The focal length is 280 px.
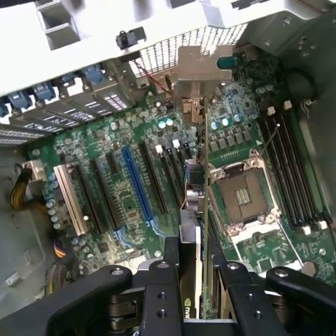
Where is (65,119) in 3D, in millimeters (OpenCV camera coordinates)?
(-104, -50, 281)

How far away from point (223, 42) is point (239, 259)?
24.8 centimetres

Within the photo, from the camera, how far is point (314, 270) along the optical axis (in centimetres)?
33.3

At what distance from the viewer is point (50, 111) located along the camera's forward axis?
238 millimetres

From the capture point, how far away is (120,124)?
1.090 feet

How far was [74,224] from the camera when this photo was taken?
32.4 centimetres

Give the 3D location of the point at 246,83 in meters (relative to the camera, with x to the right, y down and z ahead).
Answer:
(0.094, -0.100, 0.327)

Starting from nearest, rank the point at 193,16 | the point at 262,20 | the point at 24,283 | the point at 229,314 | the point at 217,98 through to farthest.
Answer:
the point at 229,314, the point at 193,16, the point at 262,20, the point at 24,283, the point at 217,98

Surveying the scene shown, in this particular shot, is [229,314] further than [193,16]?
No

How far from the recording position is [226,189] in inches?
13.07

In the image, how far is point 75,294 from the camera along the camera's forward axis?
3.39 inches

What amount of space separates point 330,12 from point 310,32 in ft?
0.11

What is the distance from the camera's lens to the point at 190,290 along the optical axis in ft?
0.45

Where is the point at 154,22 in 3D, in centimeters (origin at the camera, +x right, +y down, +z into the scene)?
(-0.8, -9.3, 17.7)

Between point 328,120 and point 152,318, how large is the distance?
0.885ft

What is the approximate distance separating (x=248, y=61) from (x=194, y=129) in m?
0.10

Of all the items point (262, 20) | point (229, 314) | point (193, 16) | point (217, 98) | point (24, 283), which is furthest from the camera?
point (217, 98)

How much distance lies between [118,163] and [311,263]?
0.874 feet

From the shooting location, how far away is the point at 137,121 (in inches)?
13.05

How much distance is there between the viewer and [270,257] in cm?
33.8

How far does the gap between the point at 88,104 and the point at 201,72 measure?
152 mm

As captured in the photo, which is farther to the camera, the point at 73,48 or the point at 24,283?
the point at 24,283

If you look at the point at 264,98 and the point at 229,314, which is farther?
the point at 264,98
